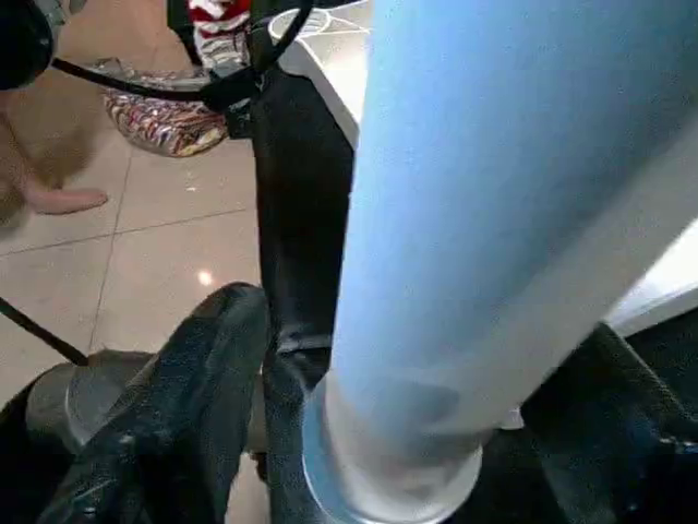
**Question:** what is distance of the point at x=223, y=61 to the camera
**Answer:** 133.7 centimetres.

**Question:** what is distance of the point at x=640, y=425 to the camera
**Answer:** 5.9 centimetres.

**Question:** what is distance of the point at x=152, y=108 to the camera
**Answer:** 144.9 centimetres.

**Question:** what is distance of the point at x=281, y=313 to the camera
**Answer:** 24.4 centimetres.

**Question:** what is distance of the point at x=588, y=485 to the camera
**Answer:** 6.8 centimetres.

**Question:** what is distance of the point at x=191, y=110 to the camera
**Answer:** 142.6 centimetres.

